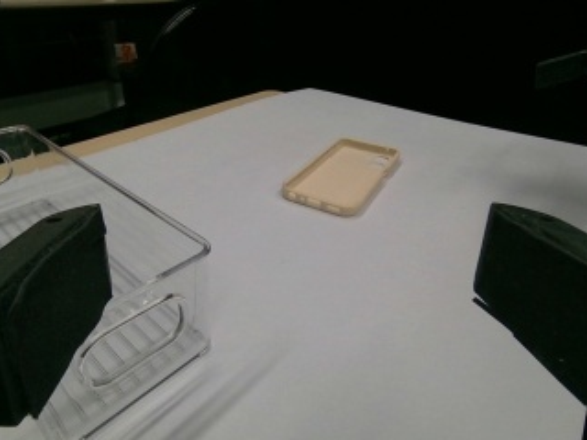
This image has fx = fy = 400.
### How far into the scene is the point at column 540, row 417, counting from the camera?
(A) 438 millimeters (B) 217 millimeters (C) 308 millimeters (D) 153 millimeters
(B) 217 millimeters

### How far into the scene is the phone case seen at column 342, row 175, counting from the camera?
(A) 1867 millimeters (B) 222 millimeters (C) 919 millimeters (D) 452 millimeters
(D) 452 millimeters

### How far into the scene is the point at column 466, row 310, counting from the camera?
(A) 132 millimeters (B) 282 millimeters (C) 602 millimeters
(B) 282 millimeters

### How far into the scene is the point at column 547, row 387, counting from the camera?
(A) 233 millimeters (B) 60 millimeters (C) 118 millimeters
(A) 233 millimeters

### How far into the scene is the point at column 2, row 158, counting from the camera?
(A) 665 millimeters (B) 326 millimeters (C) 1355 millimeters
(B) 326 millimeters

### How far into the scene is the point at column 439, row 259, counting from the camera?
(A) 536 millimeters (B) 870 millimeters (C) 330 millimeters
(C) 330 millimeters

